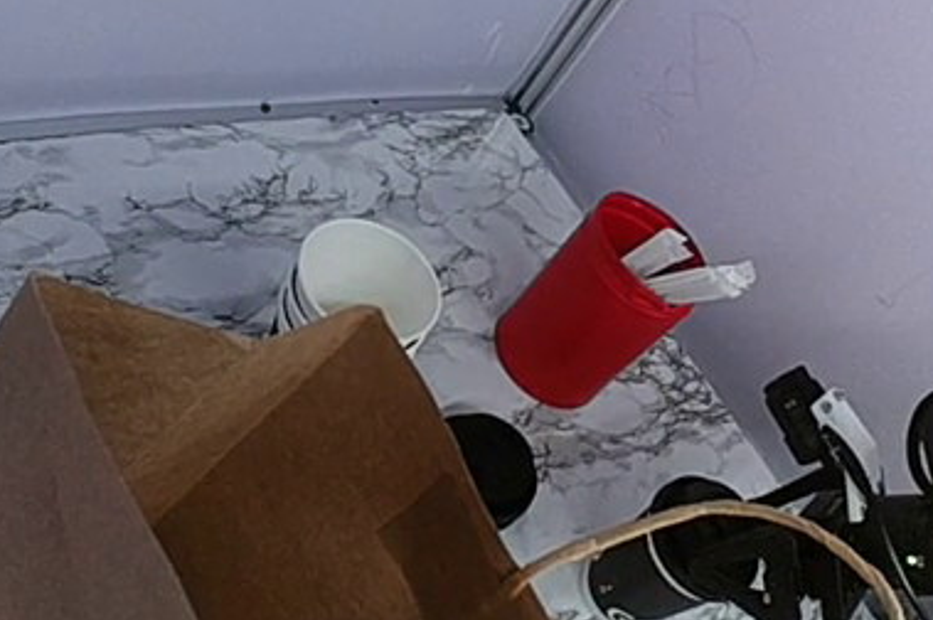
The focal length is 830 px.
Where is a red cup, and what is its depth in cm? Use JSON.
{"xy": [587, 316], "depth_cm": 61.3}
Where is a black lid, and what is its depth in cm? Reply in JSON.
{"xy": [500, 461], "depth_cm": 57.2}
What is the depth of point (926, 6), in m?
0.668
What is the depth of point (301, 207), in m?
0.675
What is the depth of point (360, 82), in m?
0.823
